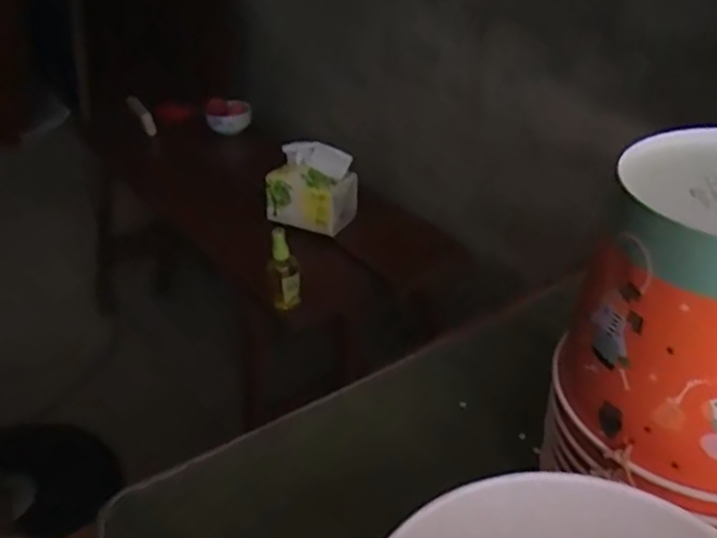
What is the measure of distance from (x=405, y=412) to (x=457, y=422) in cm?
5.3

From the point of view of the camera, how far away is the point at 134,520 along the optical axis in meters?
0.455

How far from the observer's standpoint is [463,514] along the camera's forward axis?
0.922 feet

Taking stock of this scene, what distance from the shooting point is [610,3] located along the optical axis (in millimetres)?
931

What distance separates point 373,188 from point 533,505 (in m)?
1.338

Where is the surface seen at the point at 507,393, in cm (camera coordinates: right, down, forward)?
(13.4, 11.1, 59.8)

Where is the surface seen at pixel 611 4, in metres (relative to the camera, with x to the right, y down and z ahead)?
(0.352, -0.368, 0.930)

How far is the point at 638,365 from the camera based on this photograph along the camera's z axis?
0.330 m

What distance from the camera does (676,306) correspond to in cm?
30.7

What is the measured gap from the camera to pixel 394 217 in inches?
60.83

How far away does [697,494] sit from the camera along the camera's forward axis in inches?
13.24

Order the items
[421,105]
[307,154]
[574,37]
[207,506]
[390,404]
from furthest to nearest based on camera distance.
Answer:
[421,105], [307,154], [574,37], [390,404], [207,506]

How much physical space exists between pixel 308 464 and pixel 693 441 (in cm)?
29.7

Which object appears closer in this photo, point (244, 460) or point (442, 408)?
point (244, 460)

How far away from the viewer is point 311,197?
1077 millimetres

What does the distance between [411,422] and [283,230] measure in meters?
0.417

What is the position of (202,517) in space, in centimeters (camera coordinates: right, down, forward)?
(-11.4, 18.2, 48.9)

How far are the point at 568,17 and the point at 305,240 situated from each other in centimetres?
50.9

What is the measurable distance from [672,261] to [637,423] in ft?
0.294

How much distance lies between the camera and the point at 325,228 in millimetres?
1101

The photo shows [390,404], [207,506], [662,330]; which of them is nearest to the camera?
[662,330]

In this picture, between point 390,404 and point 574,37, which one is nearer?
point 390,404

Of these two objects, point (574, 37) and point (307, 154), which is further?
point (307, 154)
